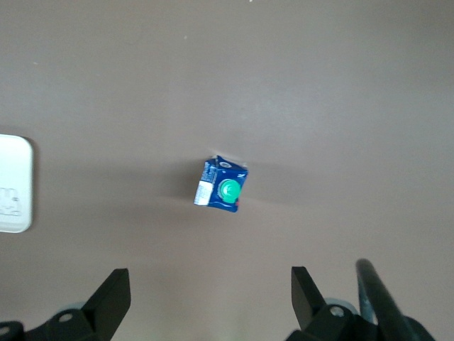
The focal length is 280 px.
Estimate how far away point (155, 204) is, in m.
0.626
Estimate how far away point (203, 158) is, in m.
0.614
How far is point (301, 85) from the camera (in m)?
0.595
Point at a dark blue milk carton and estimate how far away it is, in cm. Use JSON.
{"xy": [221, 182], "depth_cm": 41.8}
